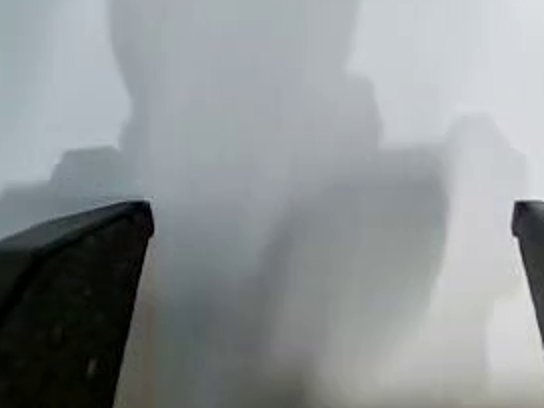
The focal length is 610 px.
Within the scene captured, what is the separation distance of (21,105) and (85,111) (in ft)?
0.033

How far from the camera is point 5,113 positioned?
108mm

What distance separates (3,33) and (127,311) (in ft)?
0.172

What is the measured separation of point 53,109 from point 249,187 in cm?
3.6

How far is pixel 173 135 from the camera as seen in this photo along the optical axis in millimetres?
112

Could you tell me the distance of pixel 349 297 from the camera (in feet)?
0.372

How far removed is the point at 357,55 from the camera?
116 mm

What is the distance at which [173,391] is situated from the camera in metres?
0.106

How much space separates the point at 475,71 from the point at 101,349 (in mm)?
86

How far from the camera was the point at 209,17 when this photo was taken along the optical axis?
0.370 feet

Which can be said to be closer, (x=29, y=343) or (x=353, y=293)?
(x=29, y=343)

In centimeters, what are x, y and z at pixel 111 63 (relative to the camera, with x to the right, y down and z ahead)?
(-2.8, -2.5, 11.1)

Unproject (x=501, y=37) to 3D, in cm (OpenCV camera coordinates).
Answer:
(4.7, -3.5, 12.0)

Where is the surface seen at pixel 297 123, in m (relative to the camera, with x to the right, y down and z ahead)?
(0.005, -0.015, 0.114)

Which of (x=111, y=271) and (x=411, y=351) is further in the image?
(x=411, y=351)

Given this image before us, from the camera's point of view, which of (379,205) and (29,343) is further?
(379,205)

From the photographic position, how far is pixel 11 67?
0.109 m

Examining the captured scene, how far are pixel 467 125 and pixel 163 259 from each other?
6.4 cm

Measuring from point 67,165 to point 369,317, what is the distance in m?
0.060

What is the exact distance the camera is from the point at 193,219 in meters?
0.111

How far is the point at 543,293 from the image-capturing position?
3.50 inches
